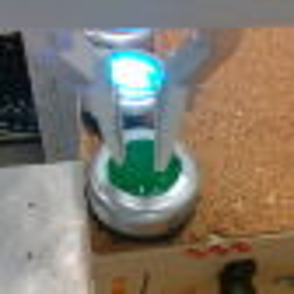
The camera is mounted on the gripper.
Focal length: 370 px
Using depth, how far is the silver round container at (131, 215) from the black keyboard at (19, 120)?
~200.0 cm

